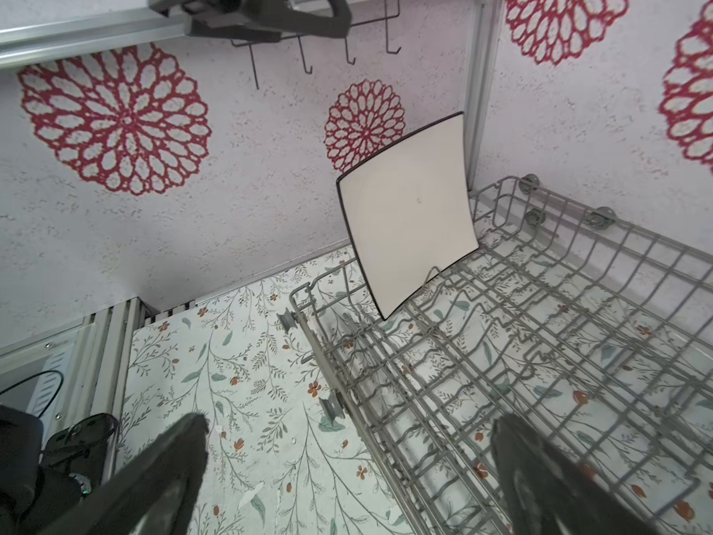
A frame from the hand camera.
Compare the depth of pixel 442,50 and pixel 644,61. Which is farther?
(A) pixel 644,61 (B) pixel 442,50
B

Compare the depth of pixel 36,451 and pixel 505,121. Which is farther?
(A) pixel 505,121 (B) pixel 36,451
A

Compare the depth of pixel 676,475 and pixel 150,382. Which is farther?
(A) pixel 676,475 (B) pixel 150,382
B

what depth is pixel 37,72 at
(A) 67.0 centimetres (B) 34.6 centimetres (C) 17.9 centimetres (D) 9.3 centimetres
B

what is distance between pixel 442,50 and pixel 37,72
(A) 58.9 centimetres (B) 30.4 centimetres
A

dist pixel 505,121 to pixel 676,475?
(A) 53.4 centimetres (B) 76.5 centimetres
A

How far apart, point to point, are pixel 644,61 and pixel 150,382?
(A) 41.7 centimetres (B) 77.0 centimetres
B

